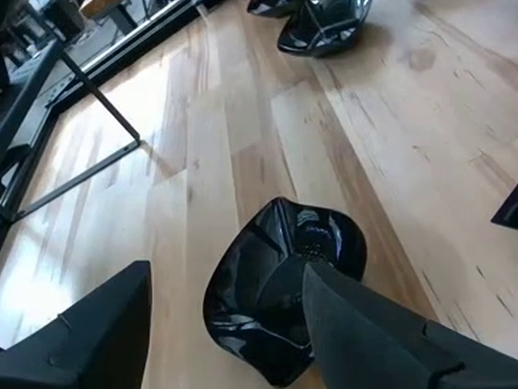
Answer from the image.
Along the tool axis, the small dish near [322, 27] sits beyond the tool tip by 0.325 m.
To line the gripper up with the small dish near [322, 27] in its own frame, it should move 0.102 m to the right and 0.074 m up.
